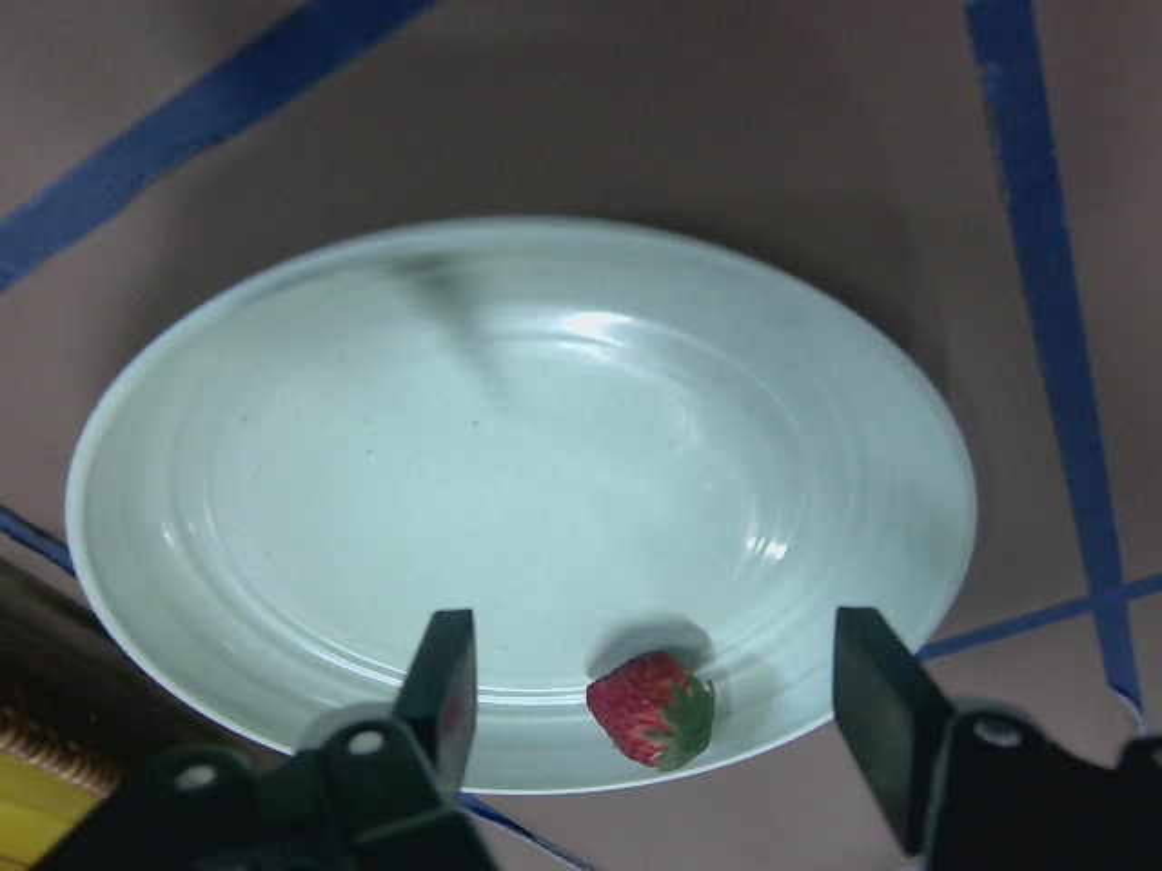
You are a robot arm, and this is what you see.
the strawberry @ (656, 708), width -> 2.9 centimeters
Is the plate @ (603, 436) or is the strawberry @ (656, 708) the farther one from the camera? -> the strawberry
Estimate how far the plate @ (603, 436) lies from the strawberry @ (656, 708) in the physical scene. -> 8.8 centimeters
